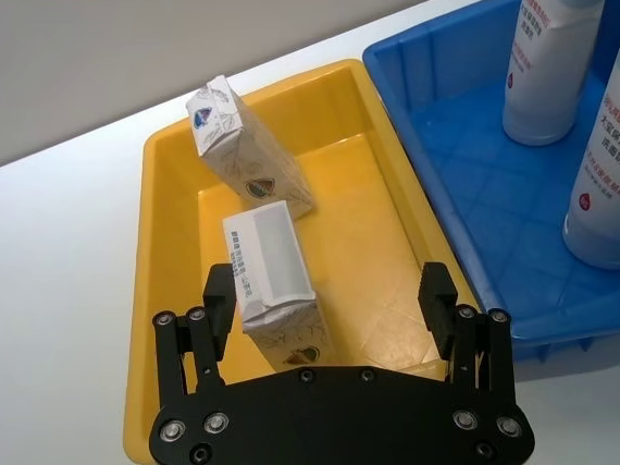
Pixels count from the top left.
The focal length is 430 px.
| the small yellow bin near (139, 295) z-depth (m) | 0.265 |
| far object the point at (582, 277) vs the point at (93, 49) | point at (93, 49) |
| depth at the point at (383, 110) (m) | 0.291 |
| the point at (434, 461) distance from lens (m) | 0.095 |
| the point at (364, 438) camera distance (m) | 0.099 |
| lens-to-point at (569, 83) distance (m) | 0.266 |
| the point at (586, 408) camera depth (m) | 0.222 |
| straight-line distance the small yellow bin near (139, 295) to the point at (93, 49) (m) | 0.290 |
